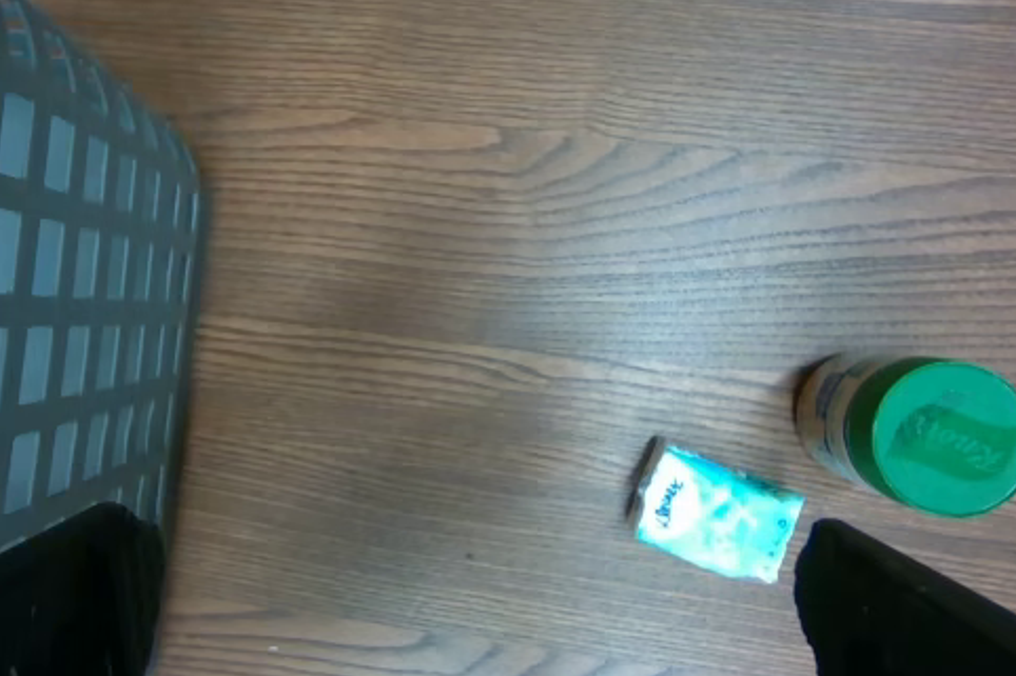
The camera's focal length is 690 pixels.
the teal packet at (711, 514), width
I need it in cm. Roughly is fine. 5 centimetres
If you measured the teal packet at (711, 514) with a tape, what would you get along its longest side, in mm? 76 millimetres
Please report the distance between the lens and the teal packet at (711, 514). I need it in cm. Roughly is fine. 34 centimetres
